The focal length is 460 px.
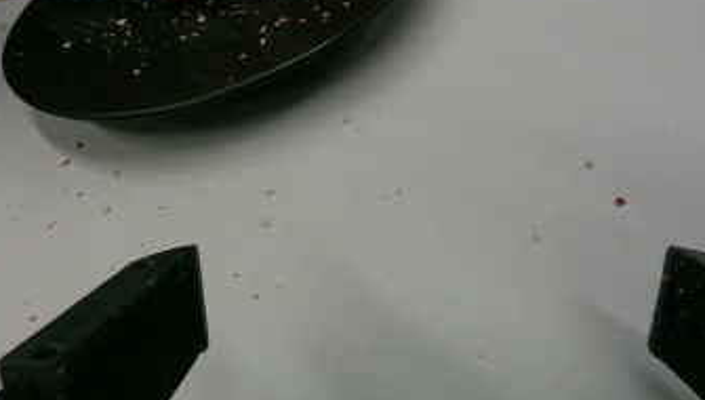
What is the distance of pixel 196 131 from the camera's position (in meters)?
0.192

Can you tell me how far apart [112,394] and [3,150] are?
0.663 ft

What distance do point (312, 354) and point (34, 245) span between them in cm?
12.0

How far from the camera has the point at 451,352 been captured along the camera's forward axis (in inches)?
4.35

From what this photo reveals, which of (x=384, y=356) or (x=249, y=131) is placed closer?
(x=384, y=356)

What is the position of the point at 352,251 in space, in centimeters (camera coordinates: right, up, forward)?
(0.0, -1.6, 13.7)

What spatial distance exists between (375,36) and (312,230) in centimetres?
10.1

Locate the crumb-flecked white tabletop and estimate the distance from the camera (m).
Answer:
(529, 104), 0.156 m

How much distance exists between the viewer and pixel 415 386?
10.8 centimetres

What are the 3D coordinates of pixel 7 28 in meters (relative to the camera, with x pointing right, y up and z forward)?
(-0.212, 0.106, 0.301)

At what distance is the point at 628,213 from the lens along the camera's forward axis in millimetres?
121

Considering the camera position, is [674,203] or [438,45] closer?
[674,203]

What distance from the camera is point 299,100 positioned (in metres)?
0.188

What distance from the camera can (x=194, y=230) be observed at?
0.518 ft

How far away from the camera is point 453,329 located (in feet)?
0.374

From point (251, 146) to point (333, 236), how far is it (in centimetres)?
5.8

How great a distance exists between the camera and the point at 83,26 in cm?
24.4
